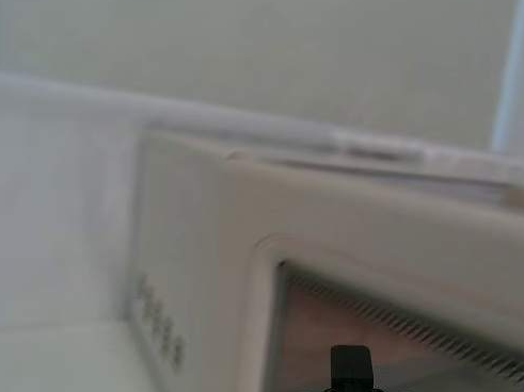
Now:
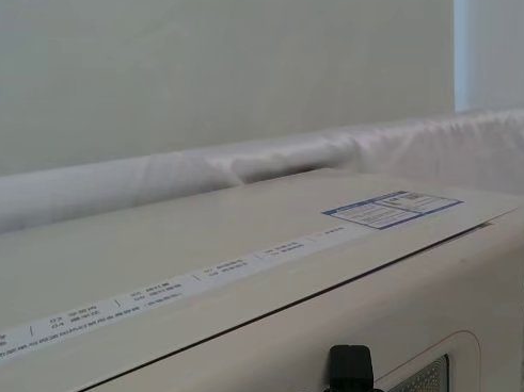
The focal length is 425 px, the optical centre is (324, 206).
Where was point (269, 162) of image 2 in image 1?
[366, 145]
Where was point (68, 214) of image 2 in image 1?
[250, 140]
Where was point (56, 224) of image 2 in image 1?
[244, 143]
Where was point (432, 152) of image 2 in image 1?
[471, 174]
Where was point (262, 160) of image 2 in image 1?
[361, 142]
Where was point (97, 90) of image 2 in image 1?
[265, 74]
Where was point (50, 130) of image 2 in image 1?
[232, 92]
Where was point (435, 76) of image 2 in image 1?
[481, 125]
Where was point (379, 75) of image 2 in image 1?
[440, 113]
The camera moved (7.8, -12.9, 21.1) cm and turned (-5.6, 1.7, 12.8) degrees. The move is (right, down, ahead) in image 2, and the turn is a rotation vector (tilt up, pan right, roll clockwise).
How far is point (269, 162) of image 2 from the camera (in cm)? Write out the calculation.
Match in image 1: (366, 145)
Lens distortion: small
Corrected for the turn = (366, 145) rotated by (5.6, -1.7, -12.8) degrees = (335, 96)
Parallax in x = 335 - 269 = 66 px
Pixels from centre = 335 - 324 = 11 px
Depth = (focal length * move right - pixels from centre * move ahead) / parallax = (425 * 7.8 - 11 * 21.1) / 66 = (3315 - 232.1) / 66 = 3082.9 / 66 = 46.7 cm
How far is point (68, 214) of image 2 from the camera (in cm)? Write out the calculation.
Match in image 1: (250, 140)
Lens distortion: small
Corrected for the turn = (250, 140) rotated by (5.6, -1.7, -12.8) degrees = (218, 117)
Parallax in x = 218 - 68 = 150 px
Pixels from centre = 218 - 324 = -106 px
Depth = (focal length * move right - pixels from centre * move ahead) / parallax = (425 * 7.8 - (-106) * 21.1) / 150 = (3315 - (-2236.6)) / 150 = 5551.6 / 150 = 37.0 cm
